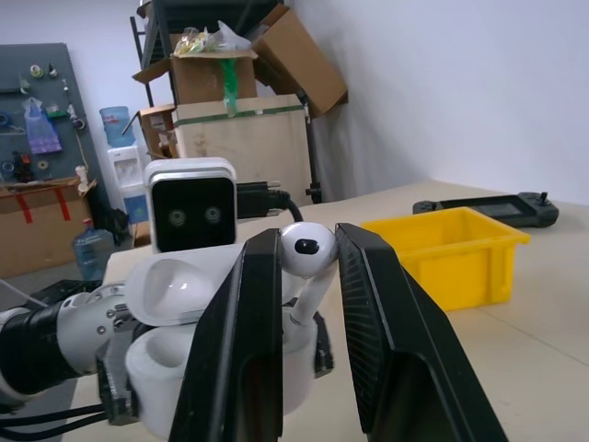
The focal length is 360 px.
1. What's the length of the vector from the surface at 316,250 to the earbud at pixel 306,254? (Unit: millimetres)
3 mm
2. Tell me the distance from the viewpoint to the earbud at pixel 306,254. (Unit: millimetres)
94 mm
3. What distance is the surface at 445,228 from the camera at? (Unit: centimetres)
47.5 cm
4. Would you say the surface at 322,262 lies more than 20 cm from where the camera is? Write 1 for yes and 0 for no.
0
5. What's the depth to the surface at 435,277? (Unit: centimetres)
37.1 cm
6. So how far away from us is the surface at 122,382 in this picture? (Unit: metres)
0.108 m
